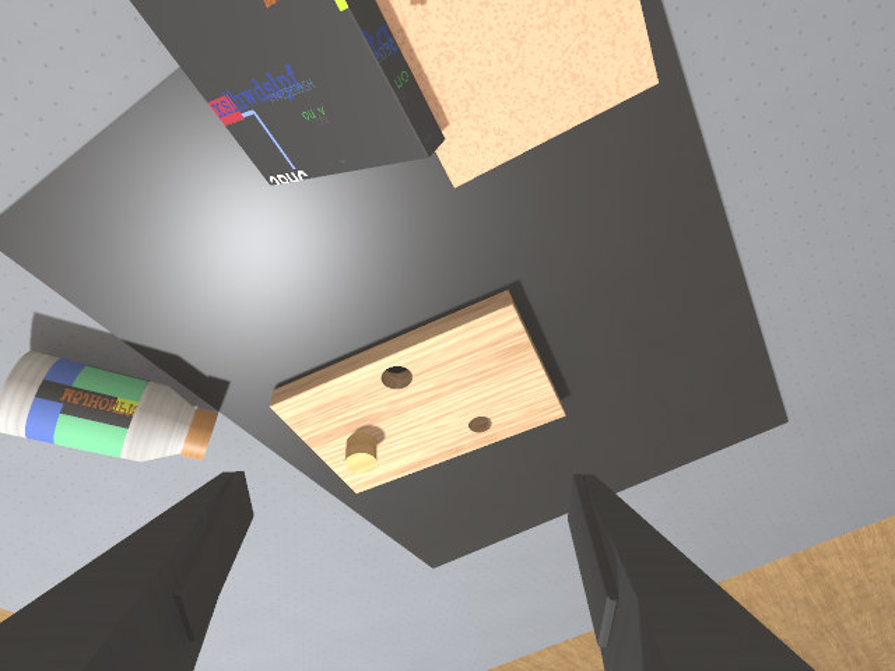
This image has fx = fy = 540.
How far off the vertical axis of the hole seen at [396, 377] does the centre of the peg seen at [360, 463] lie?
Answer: Around 64 mm
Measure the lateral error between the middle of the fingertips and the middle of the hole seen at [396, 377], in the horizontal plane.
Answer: Around 126 mm
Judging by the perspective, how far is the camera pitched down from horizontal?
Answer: Around 51°
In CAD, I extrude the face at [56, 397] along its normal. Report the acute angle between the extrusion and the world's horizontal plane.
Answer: Around 36°
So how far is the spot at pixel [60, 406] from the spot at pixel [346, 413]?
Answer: Around 155 mm
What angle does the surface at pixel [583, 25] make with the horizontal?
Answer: Around 0°
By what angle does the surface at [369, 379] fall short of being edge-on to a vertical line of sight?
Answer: Around 90°
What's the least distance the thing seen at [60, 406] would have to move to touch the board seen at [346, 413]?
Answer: Around 31 mm
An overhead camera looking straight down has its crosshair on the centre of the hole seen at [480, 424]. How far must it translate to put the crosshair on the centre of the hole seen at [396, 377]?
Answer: Around 72 mm
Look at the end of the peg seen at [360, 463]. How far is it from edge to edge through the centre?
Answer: Around 21 mm
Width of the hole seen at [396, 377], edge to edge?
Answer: Around 20 mm
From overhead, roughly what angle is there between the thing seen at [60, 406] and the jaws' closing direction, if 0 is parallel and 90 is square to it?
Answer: Around 28°
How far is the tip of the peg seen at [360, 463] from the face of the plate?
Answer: Around 18 mm
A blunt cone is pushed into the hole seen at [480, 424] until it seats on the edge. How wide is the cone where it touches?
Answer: Around 16 mm
